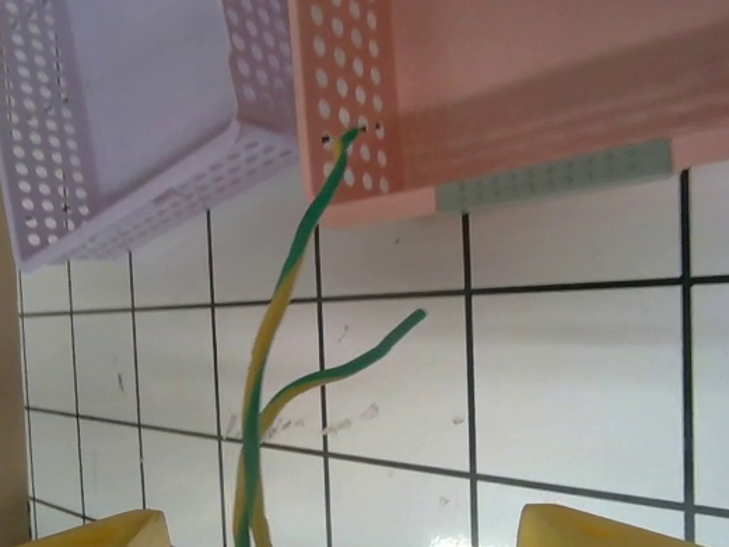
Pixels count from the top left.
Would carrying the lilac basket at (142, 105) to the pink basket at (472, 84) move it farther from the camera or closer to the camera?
closer
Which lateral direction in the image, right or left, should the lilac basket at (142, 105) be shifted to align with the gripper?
right
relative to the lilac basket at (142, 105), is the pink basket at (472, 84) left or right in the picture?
right
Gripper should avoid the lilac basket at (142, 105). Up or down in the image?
down
